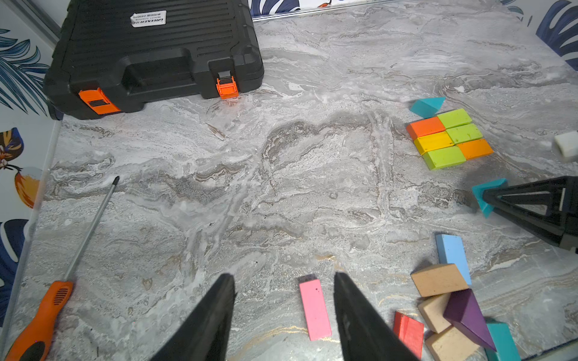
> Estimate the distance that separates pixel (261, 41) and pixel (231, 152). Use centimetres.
28.8 centimetres.
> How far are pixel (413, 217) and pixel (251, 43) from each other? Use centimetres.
39.7 centimetres.
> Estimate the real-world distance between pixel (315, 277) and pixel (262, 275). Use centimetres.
7.7 centimetres.
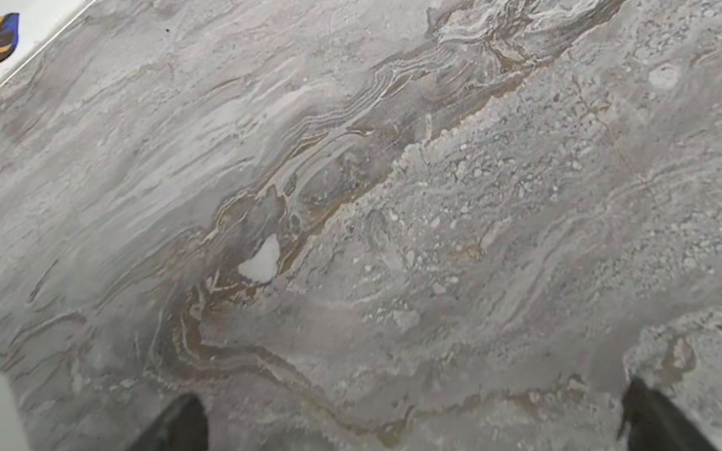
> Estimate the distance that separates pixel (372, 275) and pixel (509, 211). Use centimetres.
6.0 centimetres.
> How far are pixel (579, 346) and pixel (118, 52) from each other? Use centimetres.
36.8 centimetres.
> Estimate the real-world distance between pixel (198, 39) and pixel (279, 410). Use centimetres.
23.6 centimetres.
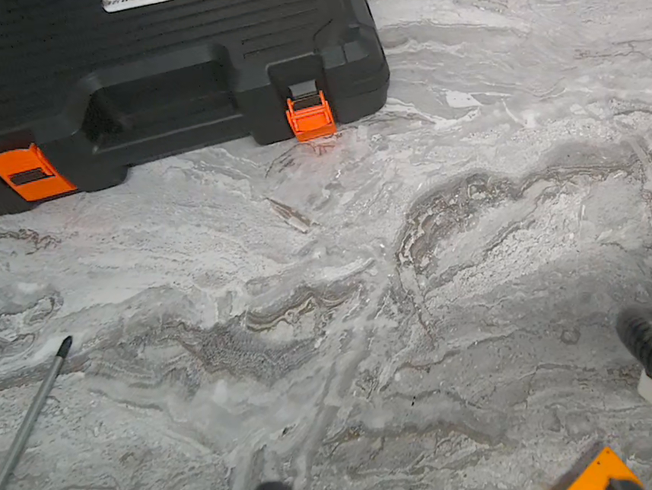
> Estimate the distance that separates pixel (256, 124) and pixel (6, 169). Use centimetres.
18.8 centimetres.
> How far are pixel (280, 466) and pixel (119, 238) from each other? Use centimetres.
23.5 centimetres.
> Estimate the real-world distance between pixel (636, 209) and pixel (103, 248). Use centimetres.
43.8 centimetres.
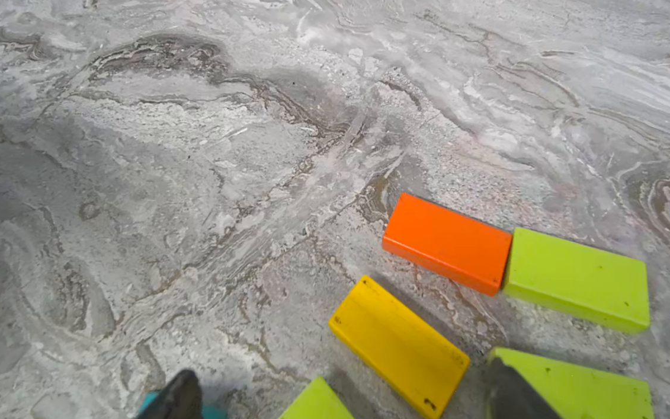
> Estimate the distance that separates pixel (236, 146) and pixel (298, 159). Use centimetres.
4.5 centimetres.
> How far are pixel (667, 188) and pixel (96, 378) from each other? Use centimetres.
32.3 centimetres.
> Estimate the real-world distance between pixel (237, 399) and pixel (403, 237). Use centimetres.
10.6 centimetres.
